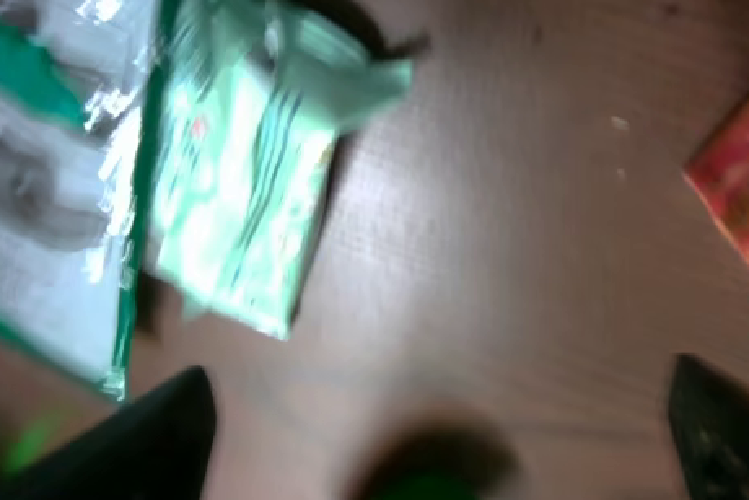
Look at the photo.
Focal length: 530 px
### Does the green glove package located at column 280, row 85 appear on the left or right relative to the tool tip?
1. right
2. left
2

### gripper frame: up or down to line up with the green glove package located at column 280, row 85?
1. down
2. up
2

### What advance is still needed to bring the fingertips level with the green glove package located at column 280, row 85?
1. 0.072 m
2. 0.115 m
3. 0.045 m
1

